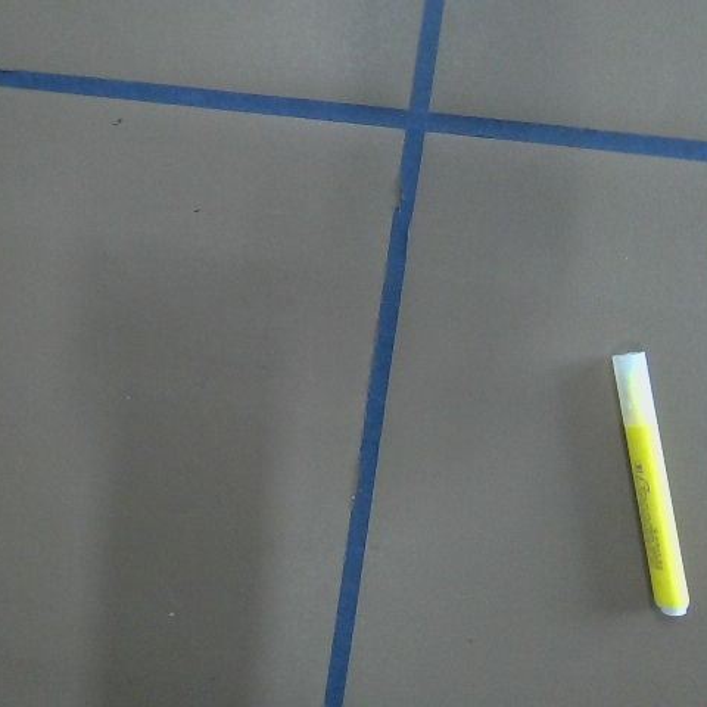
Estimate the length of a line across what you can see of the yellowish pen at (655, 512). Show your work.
Real size ≈ 13.5 cm
Edges: (627, 353), (674, 614)
Size in pixels = √((674 − 627)² + (614 − 353)²) = 265 px
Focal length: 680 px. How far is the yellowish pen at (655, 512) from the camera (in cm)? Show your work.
Depth = focal length × real size / size in pixels = 680 × 13.5 / 265 = 34.6 cm
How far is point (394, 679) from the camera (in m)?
0.36
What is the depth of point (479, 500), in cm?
35.7
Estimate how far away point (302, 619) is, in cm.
36.5
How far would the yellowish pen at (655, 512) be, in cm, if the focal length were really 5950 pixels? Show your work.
Depth = focal length × real size / size in pixels = 5950 × 13.5 / 265 = 303.1 cm
